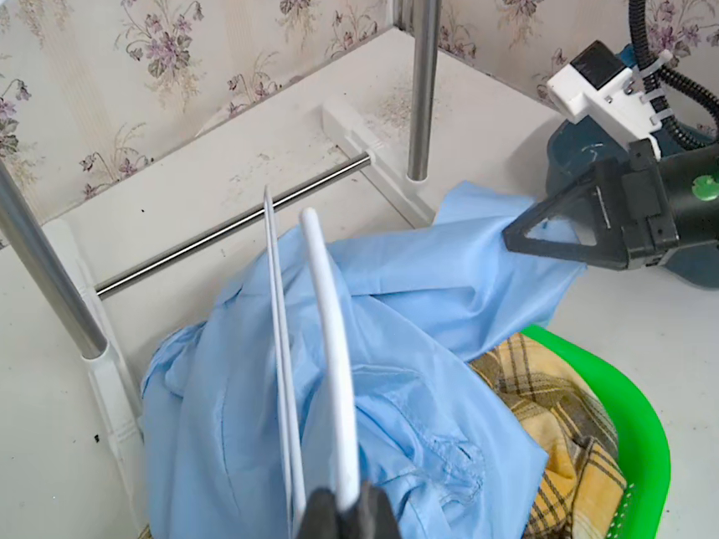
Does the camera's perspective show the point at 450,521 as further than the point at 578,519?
No

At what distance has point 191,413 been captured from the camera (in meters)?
0.396

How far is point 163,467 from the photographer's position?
41.4 cm

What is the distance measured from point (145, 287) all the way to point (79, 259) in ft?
0.242

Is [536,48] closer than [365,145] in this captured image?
No

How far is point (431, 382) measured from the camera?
0.348 metres

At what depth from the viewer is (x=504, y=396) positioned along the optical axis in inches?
17.60

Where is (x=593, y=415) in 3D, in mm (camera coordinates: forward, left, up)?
(439, -174, -99)

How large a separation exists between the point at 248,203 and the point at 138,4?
261mm

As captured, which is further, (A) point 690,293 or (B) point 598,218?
(A) point 690,293

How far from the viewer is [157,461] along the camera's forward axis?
421mm

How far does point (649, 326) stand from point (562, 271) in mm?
251

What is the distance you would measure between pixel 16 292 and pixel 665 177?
2.062 ft

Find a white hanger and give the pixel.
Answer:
(331, 327)

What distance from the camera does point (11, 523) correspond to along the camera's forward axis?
1.592 feet

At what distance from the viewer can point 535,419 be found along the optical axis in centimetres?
42.4

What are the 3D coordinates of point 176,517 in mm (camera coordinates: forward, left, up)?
(369, 114, -141)

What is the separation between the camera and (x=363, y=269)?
40.5cm
